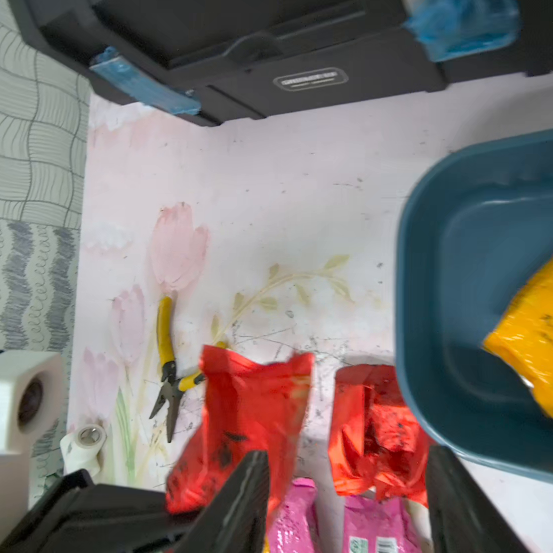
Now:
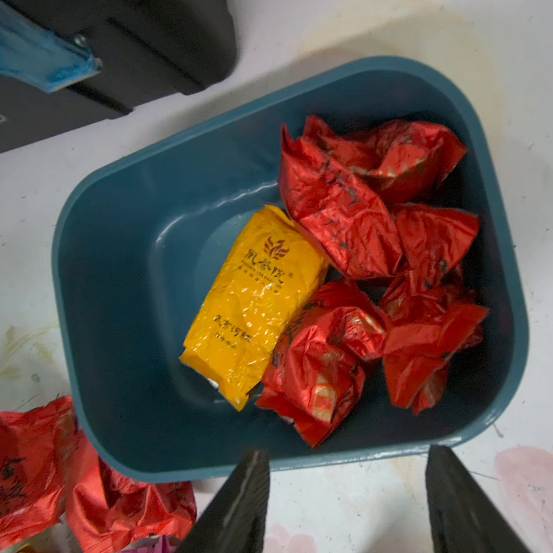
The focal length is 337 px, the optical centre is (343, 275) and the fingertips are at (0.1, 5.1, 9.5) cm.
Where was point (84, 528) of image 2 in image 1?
[340, 465]
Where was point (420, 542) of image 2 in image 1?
out of view
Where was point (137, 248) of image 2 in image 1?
[438, 224]
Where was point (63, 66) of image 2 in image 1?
[478, 38]
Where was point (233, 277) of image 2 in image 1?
out of view
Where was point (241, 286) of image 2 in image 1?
out of view
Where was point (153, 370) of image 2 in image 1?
[430, 341]
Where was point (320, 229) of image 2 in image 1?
out of view
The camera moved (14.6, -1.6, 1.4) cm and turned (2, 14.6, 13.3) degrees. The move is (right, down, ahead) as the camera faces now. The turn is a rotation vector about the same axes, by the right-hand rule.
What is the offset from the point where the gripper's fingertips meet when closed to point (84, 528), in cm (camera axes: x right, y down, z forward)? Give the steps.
In image 1: (340, 465)
Lens distortion: small
Corrected for the turn = (340, 465) rotated by (-2, -14.6, -13.3) degrees = (300, 490)
Parallax in x = 300 - 84 = 216 px
Pixels from centre = 300 - 343 = -43 px
Depth = (focal length · move right - pixels from centre · move ahead) / parallax = (337 · 14.6 - (-43) · 1.4) / 216 = (4920.2 - (-60.2)) / 216 = 4980.4 / 216 = 23.1 cm
Right of the camera ≈ -17.8 cm
Down from the camera ≈ 16.3 cm
Offset = (right, down, depth) - fingertips = (-17.8, 16.3, 23.1) - (0.1, 5.1, 9.5) = (-17.9, 11.2, 13.6) cm
Between the fingers? no
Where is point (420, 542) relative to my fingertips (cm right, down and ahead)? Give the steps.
In image 1: out of view, so can't triangulate
Depth by eye ≈ 21.2 cm
Right of the camera ≈ 4.8 cm
Down from the camera ≈ 15.7 cm
Offset = (right, down, depth) - fingertips = (4.8, 15.7, 21.2) - (0.1, 5.1, 9.5) = (4.7, 10.6, 11.7) cm
Between the fingers? no
